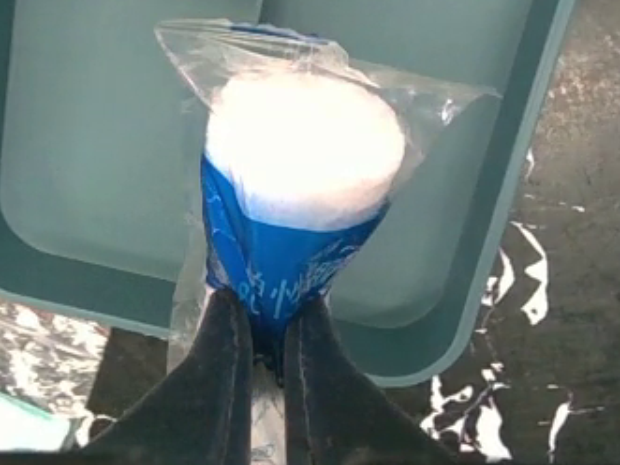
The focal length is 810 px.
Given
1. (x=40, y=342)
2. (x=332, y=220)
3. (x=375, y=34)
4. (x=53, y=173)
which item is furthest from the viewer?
(x=40, y=342)

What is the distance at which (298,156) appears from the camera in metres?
0.108

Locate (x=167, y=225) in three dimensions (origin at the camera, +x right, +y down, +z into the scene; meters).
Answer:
(-0.045, -0.002, 0.258)

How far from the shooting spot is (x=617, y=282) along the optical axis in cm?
26.0

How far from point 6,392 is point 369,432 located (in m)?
0.235

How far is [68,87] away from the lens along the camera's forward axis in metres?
0.242

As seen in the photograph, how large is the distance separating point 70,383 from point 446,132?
156 millimetres

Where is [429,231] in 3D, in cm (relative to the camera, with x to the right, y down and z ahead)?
(3.7, -0.1, 25.4)

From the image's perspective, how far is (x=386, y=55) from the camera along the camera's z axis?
23.4 cm

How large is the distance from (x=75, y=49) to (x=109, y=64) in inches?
0.43

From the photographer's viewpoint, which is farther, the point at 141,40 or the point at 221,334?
the point at 141,40

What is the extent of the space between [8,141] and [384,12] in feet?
0.401

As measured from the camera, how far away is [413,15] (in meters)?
0.229

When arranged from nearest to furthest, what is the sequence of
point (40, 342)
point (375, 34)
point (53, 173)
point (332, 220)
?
1. point (332, 220)
2. point (375, 34)
3. point (53, 173)
4. point (40, 342)

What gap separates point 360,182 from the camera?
110 mm

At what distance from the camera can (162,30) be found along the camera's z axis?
225 millimetres

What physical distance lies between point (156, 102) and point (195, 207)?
0.034m

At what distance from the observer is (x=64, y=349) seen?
0.279 m

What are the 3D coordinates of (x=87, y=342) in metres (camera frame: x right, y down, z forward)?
(-0.077, 0.037, 0.278)

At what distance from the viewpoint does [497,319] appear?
0.267 meters

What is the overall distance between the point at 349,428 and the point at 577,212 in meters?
0.186

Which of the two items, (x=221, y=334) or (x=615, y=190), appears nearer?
(x=221, y=334)

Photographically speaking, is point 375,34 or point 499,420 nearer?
point 375,34
